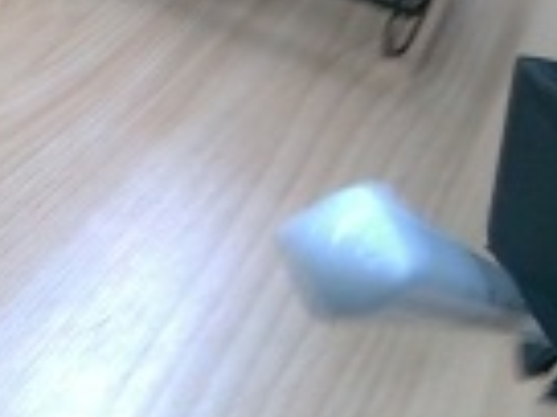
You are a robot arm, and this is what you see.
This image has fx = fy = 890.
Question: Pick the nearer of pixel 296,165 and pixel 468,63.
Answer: pixel 296,165

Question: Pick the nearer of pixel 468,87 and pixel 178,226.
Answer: pixel 178,226

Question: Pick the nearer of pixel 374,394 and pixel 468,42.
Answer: pixel 374,394

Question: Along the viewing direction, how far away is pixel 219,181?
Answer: 32 centimetres, roughly.

